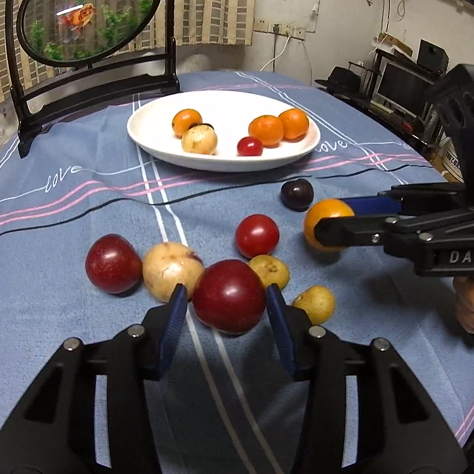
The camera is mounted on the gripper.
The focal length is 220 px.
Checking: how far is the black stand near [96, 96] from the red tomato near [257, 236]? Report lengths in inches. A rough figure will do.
roughly 18 inches
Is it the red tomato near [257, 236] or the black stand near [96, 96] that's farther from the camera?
It's the black stand.
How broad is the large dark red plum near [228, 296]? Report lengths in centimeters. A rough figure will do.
I'd estimate 4 centimeters.
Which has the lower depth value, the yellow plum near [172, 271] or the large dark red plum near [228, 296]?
That's the large dark red plum.
